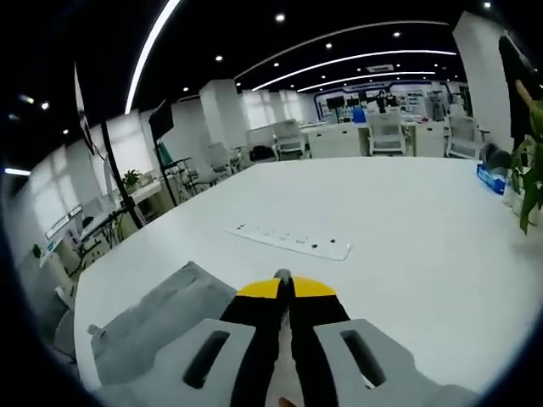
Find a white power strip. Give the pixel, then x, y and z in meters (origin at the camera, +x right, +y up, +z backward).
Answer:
(289, 240), at (0.017, -0.081, -0.341)

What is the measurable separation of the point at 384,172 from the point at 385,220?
0.286 m

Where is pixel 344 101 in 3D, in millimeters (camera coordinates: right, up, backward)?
(2016, 3063, -4820)

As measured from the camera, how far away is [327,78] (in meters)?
5.382

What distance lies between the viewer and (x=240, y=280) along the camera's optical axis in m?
0.269

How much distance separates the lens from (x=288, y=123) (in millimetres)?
2702

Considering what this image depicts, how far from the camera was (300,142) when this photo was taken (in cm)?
271.7

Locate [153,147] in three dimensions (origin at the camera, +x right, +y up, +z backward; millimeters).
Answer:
(-3366, 1358, -3733)

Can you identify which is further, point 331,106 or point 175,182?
point 331,106

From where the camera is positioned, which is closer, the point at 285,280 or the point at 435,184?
the point at 285,280

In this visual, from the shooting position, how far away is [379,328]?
0.138 m

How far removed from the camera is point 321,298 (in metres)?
0.081

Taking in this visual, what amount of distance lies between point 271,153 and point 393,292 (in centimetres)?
258.4

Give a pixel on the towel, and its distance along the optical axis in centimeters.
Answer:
(158, 318), 19.8 centimeters

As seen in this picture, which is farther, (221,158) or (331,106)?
(331,106)

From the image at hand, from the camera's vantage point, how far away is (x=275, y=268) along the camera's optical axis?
0.279 metres

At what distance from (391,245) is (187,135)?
17.262ft

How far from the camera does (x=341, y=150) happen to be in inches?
95.25

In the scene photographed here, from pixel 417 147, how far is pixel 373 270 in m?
2.328
